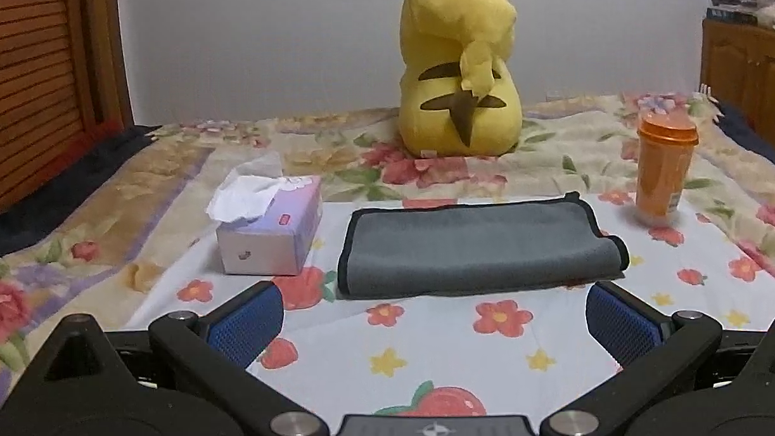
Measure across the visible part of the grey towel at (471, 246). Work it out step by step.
Real size ≈ 29.9 cm
Edge pixels: (339, 257), (616, 236)
Size in the image = √((616 − 339)² + (257 − 236)²) = 278 px
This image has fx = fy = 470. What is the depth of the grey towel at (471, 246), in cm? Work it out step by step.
Distance = focal length × real size ÷ size in the image = 470 × 29.9 ÷ 278 = 50.6 cm
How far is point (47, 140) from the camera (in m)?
0.66
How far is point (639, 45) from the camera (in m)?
1.86
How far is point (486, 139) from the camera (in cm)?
84.5
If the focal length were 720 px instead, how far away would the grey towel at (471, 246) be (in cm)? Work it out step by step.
Distance = focal length × real size ÷ size in the image = 720 × 29.9 ÷ 278 = 77.4 cm
